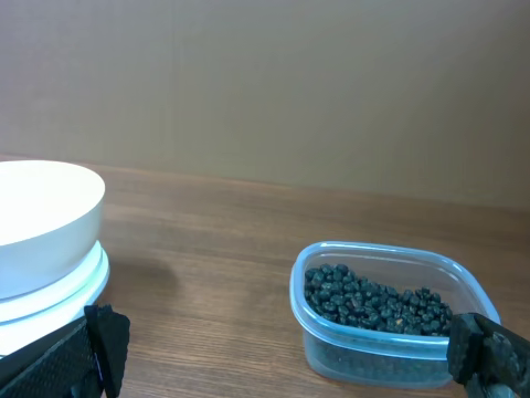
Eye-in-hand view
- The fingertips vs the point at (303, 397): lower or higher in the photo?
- Higher
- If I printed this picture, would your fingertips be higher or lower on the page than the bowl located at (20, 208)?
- Lower
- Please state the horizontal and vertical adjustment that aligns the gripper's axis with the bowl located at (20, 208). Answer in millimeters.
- Left: 280 mm, then down: 91 mm
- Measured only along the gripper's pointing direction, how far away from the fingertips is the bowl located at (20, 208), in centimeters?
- 25.7 cm
